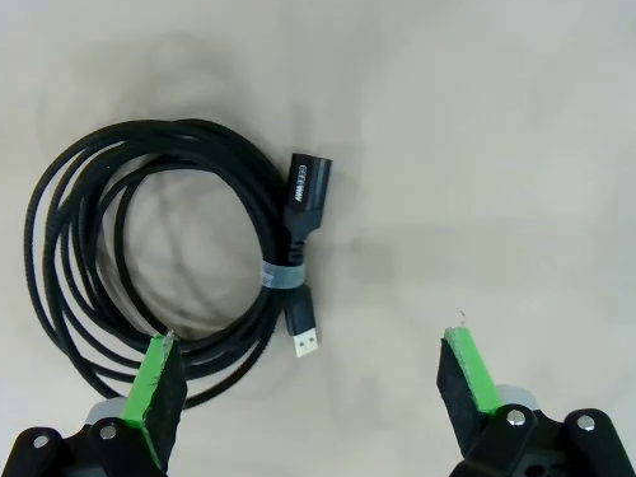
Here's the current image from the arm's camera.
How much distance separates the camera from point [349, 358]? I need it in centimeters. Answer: 22.6cm
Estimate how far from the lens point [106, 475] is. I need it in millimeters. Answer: 90mm
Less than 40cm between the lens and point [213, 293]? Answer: yes
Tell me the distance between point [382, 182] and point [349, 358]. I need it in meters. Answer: 0.089m
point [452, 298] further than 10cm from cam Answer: yes
